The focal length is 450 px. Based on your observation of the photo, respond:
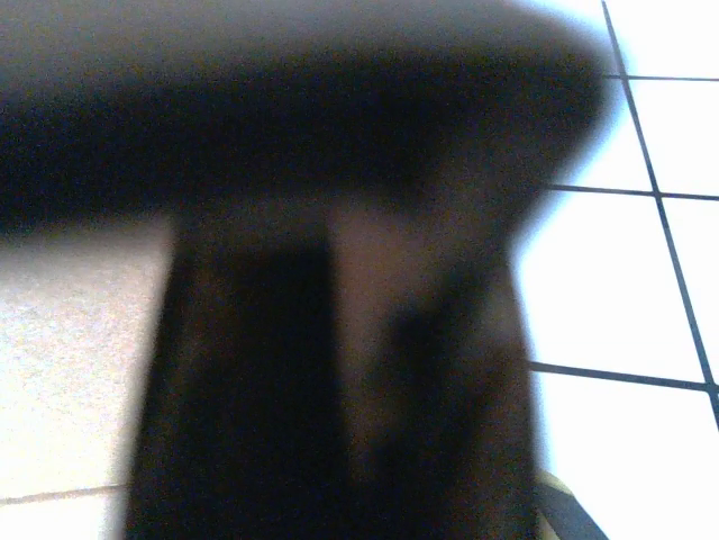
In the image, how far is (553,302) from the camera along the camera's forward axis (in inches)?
7.47

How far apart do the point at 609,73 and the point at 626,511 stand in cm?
25.2

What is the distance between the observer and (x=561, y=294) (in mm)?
192

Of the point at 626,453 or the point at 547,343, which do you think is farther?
the point at 547,343

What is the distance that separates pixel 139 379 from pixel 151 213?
9.6 centimetres

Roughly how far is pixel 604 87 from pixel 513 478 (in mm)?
281

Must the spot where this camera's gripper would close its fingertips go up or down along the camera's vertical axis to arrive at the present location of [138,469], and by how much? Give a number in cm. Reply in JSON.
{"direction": "down", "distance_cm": 3.8}

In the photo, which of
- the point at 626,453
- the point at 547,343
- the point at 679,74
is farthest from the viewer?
the point at 679,74

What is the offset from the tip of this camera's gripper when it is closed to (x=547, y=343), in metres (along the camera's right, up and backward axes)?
(0.074, 0.006, -0.086)

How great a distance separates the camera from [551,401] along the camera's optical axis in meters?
0.17

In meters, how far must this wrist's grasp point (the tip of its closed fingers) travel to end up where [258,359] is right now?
0.10

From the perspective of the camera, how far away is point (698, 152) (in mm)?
233

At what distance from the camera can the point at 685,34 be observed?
0.963 feet

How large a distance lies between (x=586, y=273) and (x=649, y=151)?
0.09m

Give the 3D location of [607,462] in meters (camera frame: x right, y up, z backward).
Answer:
(0.087, -0.066, -0.153)

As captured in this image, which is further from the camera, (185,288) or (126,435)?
(185,288)

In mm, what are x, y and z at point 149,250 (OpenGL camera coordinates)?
(-108, 13, -228)

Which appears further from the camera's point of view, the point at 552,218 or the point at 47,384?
the point at 552,218

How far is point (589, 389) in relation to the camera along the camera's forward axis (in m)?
0.17

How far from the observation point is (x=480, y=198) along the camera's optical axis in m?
0.23

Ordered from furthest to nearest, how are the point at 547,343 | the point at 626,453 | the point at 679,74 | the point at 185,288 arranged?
the point at 679,74
the point at 185,288
the point at 547,343
the point at 626,453

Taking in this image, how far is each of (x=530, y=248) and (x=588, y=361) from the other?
0.189ft

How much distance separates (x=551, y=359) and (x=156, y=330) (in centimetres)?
17.2

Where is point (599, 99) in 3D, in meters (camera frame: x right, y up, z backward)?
(0.144, 0.105, -0.263)

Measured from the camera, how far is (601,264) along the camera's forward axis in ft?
0.65

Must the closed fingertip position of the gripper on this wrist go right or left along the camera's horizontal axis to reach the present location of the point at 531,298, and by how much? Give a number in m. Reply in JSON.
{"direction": "right", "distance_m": 0.073}

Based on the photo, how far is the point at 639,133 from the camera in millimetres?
244
